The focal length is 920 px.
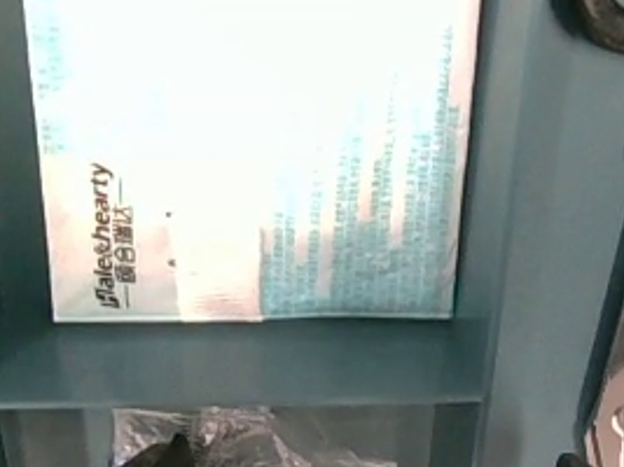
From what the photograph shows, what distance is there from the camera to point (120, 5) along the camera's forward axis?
0.395 feet

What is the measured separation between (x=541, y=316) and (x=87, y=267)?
7.1 centimetres

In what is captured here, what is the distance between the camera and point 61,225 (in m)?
0.131

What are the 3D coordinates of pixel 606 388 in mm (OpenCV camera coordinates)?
(50, 26, 151)

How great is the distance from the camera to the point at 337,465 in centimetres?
15.2

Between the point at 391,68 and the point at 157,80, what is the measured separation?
0.101 ft

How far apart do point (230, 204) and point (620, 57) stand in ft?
0.194

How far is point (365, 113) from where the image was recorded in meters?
0.128

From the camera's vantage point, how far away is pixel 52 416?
150mm

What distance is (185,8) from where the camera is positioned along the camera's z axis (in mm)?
121

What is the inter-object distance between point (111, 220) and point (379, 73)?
0.042 meters

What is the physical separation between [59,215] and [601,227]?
81 mm

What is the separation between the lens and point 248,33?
4.84 inches

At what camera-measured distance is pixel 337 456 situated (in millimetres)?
153

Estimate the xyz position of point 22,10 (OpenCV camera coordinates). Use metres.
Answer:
(-0.037, -0.028, 0.124)

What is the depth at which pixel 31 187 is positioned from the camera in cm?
13.4

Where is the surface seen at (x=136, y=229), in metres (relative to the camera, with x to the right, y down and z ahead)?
(-0.024, 0.000, 0.132)

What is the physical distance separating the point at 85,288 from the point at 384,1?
0.190 ft
